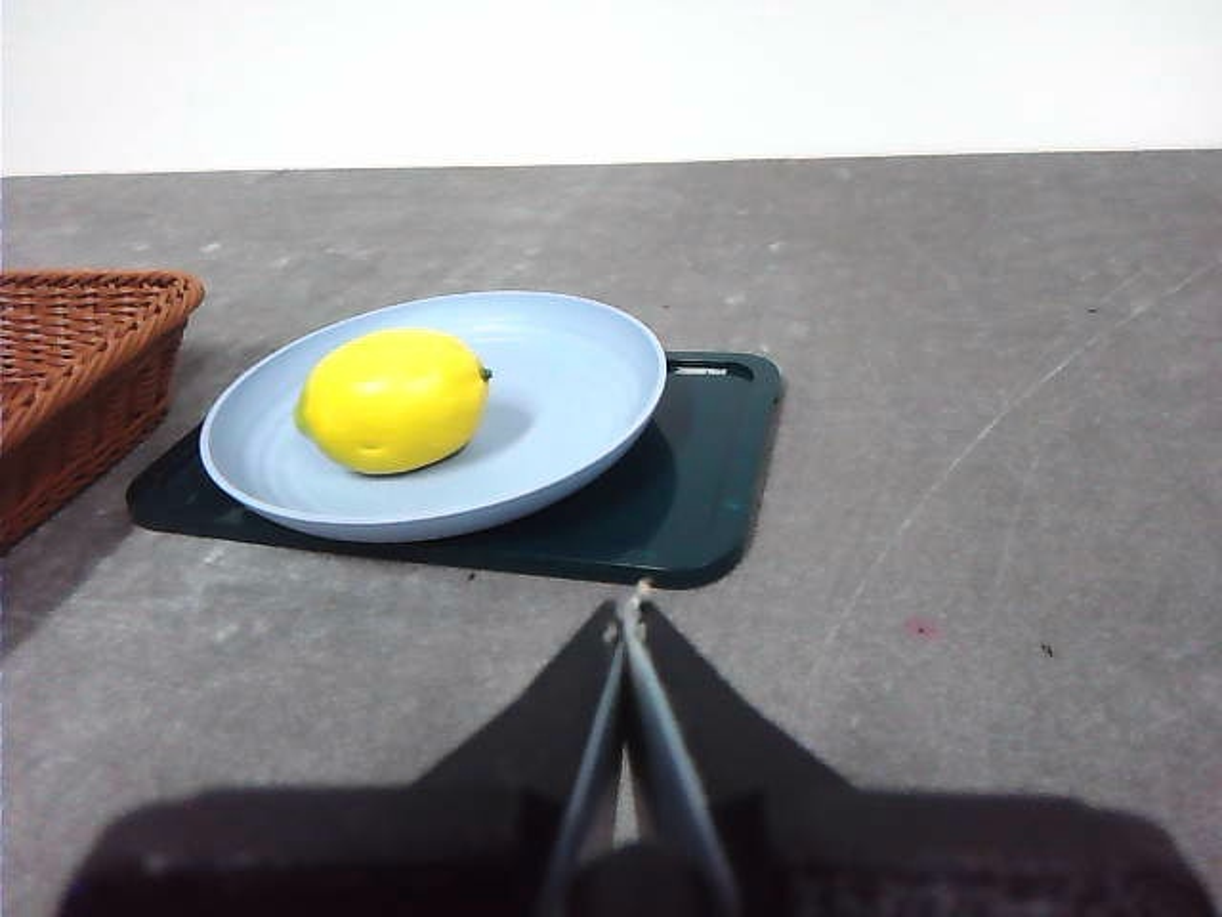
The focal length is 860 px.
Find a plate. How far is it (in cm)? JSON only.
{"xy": [579, 367], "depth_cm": 41.7}
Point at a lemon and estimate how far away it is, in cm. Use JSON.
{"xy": [392, 402], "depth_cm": 33.6}
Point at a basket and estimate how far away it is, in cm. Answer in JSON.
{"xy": [100, 354], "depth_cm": 36.4}
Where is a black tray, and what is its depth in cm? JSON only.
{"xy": [669, 516], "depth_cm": 33.4}
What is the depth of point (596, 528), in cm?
33.2
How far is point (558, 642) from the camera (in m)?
0.292
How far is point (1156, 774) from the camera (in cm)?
23.3
